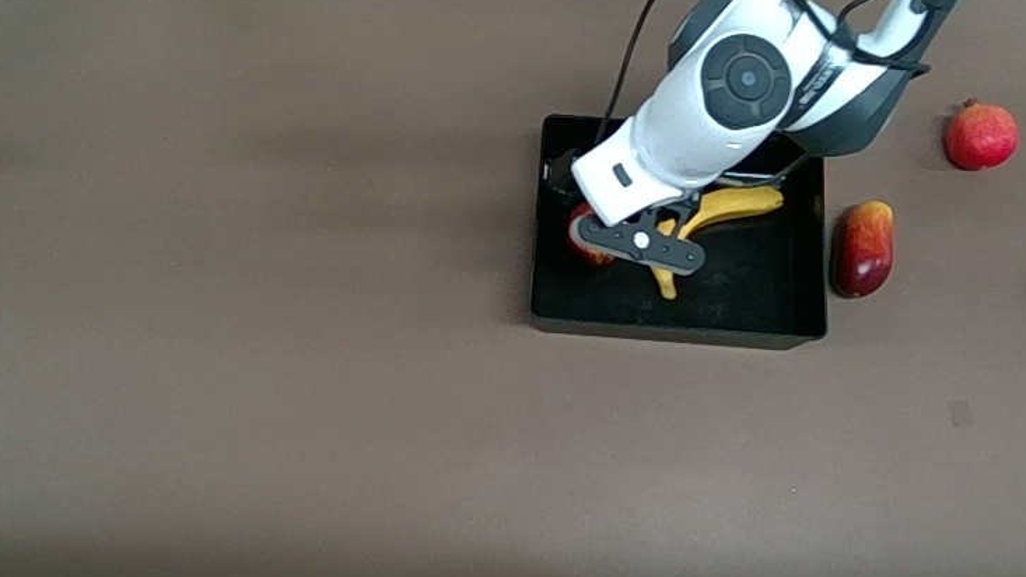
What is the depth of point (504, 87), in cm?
118.2
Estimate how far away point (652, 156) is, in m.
0.74
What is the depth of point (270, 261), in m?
1.10
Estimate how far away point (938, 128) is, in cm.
116.0
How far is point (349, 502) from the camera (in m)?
1.01
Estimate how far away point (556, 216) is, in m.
1.12
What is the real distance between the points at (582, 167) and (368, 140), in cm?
45.8
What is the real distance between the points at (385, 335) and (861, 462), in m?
0.56
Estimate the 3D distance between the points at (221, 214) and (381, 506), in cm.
40.6
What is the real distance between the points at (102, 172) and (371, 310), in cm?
38.9
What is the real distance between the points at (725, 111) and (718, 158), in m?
0.05
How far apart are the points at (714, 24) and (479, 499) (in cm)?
58.8
